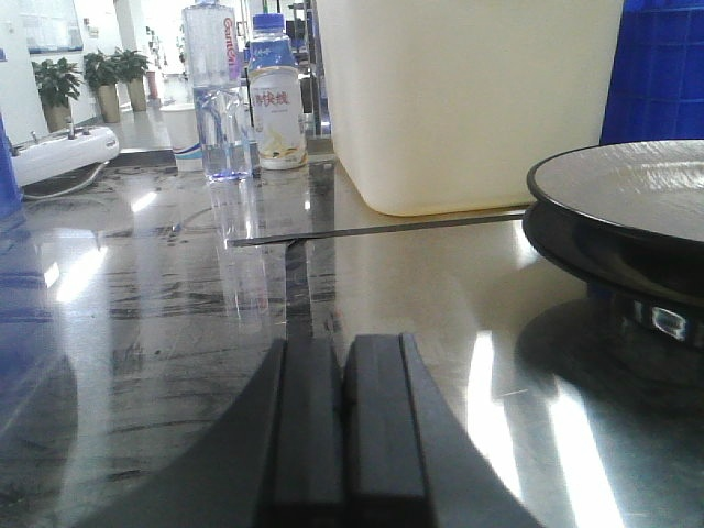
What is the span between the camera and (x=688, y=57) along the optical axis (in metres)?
0.46

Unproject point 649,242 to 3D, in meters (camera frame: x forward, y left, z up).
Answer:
(0.242, -0.138, -0.001)

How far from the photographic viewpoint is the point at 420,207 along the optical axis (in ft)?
1.63

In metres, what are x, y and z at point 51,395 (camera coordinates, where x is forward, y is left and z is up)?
(0.286, 0.150, -0.081)

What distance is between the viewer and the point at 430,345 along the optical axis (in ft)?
1.00

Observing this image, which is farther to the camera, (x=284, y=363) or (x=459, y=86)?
(x=459, y=86)

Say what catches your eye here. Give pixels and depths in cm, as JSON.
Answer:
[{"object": "smaller bottle", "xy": [276, 105], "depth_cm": 67.8}]

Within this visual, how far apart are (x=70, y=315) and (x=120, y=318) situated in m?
0.04

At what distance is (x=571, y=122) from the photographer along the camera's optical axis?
46.4 cm

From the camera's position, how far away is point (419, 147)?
0.47 metres

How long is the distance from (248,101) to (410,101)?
0.950 ft

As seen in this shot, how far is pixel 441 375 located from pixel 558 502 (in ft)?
0.28

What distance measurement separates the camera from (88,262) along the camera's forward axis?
17.99 inches

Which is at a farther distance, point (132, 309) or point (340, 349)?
point (132, 309)

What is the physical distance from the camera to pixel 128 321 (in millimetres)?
355

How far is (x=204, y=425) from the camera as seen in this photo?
0.26 meters

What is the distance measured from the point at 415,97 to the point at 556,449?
303mm
